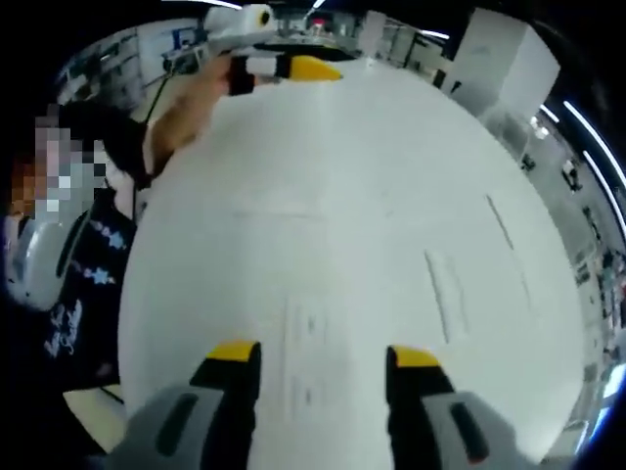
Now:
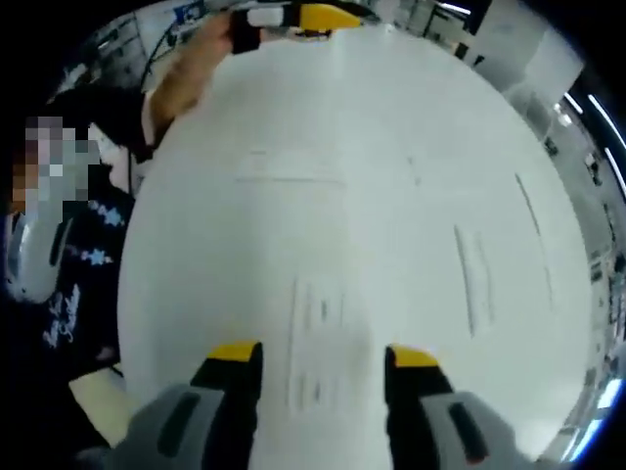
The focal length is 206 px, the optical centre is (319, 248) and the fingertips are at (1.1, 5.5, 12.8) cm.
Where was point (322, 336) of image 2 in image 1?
[311, 348]
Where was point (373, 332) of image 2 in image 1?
[356, 343]
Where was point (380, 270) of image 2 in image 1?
[358, 291]
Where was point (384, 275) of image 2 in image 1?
[362, 295]
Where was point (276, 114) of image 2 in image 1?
[266, 154]
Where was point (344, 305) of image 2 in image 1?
[329, 321]
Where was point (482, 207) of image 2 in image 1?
[453, 230]
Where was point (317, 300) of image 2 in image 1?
[304, 316]
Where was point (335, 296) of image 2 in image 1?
[321, 313]
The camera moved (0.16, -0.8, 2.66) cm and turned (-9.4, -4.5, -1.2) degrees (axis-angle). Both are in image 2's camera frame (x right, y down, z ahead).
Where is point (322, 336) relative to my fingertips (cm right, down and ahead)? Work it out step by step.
In image 1: (311, 348)
Lens distortion: too large to triangulate
Depth ≈ 13.1 cm
Right of the camera ≈ 0.2 cm
Down from the camera ≈ 6.0 cm
From the fingertips = (right, down, depth) − fingertips = (0.2, 6.0, 13.1) − (1.1, 5.5, 12.8) = (-0.9, 0.5, 0.3) cm
Would the fingertips close on that exact spot? yes
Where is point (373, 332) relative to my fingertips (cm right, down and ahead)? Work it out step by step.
In image 1: (356, 343)
Lens distortion: small
Corrected for the turn = (356, 343) rotated by (9.4, 4.5, 1.2) degrees = (369, 307)
Shift in y = 307 − 332 = -25 px
Pixels from centre = 307 − 248 = 59 px
Depth = (focal length × move down − pixels from centre × move ahead) ÷ shift = (206 × (-0.8) − 59 × 2.66) ÷ (-25) = (-164.8 − 156.94) ÷ (-25) = -321.74 ÷ (-25) = 12.9 cm
Right of the camera ≈ 3.6 cm
Down from the camera ≈ 5.7 cm
From the fingertips = (right, down, depth) − fingertips = (3.6, 5.7, 12.9) − (1.1, 5.5, 12.8) = (2.5, 0.2, 0.1) cm
Would the fingertips close on that exact spot? maybe
